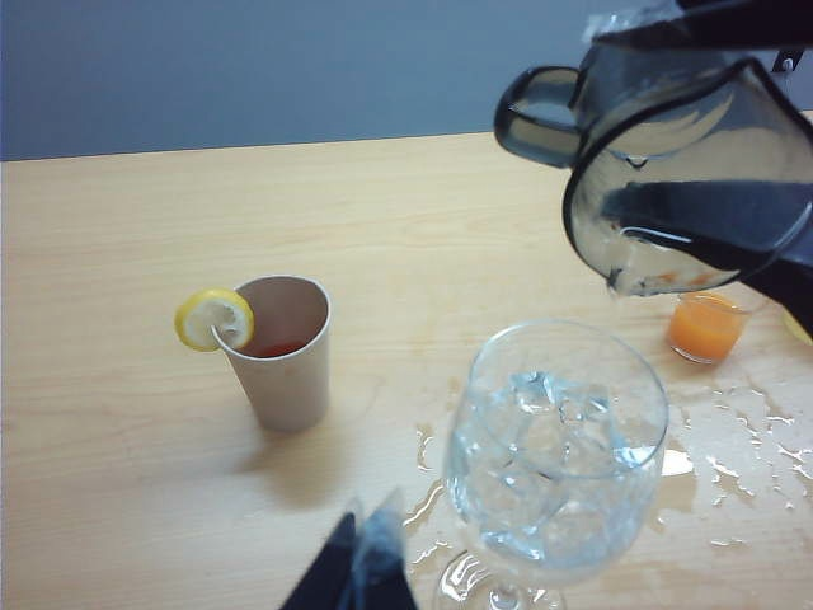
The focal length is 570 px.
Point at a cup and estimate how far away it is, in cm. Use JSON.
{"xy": [281, 369], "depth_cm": 34.4}
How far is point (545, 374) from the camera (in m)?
0.448
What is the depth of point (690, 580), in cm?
33.9
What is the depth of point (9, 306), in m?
0.490
